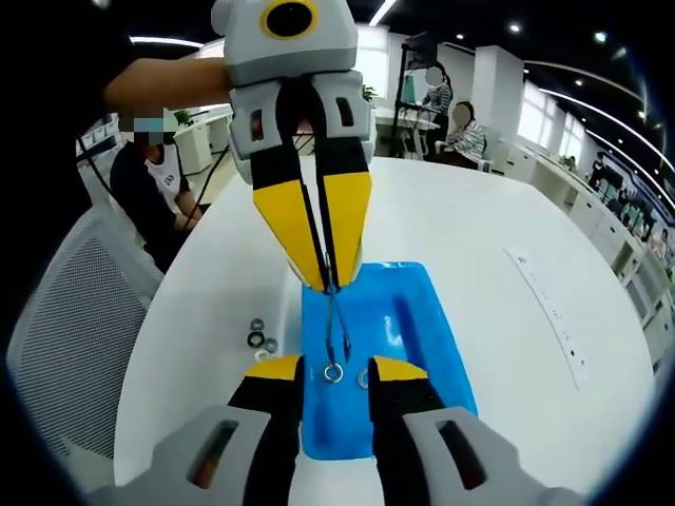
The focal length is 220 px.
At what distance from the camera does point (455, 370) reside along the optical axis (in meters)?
0.14

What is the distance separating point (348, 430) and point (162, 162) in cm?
90.6

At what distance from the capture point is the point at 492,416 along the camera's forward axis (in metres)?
0.14

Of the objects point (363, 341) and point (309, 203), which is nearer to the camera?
point (309, 203)

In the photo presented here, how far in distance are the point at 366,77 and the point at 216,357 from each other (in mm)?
4357

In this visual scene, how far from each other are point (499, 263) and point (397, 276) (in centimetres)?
22.3

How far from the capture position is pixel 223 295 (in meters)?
0.24

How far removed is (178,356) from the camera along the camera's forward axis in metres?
0.18

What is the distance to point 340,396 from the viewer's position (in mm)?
166

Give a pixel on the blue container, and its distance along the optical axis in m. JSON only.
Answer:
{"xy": [406, 337], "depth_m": 0.212}

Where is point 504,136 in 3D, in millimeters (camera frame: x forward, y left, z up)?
(2805, -3035, 2226)

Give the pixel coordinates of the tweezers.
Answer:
[329,349]

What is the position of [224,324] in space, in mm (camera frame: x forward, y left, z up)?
(215, 128, -74)

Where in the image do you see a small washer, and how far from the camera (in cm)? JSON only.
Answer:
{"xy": [334, 371], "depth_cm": 18.3}

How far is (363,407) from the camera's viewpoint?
159 mm

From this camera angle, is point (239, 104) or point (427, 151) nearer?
point (239, 104)

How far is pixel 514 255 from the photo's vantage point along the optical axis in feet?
1.05

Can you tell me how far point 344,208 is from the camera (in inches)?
3.47

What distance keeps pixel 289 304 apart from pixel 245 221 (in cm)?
20.0

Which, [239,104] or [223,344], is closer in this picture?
[239,104]
